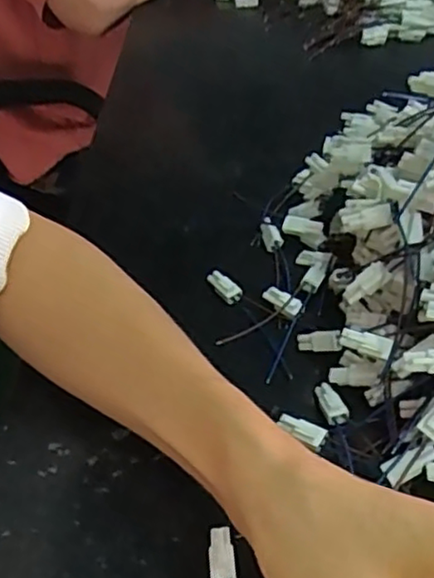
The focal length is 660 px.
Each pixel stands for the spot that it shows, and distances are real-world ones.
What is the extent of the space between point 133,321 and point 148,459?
0.236ft

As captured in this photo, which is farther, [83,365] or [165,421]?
[83,365]

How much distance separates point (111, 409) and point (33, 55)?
2.535 feet

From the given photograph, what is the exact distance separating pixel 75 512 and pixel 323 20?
0.60 metres

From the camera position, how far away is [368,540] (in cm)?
18.4

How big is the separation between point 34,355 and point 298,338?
5.58 inches

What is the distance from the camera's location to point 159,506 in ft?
0.98

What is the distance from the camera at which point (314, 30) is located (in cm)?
70.7

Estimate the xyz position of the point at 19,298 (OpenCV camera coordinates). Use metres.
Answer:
(-0.099, 0.005, 0.333)

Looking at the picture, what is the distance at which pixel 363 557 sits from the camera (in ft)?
0.59

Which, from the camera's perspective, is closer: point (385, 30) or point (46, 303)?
point (46, 303)

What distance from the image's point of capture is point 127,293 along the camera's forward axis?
0.32 m

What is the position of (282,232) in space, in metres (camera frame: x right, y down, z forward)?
(0.042, -0.035, 0.429)

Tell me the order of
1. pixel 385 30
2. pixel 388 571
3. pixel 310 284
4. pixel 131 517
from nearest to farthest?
1. pixel 388 571
2. pixel 131 517
3. pixel 310 284
4. pixel 385 30

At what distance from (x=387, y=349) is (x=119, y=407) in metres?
0.13

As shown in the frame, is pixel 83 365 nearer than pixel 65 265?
Yes

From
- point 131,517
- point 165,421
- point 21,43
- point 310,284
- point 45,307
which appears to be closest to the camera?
point 165,421

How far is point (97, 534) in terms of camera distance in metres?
0.29

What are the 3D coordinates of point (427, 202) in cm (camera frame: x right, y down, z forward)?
(9.8, -3.9, 31.1)

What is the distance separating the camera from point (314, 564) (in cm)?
18.4

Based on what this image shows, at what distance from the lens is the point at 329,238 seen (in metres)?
0.43

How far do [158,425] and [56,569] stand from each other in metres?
0.08

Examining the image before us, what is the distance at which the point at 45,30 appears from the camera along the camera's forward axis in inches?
35.97
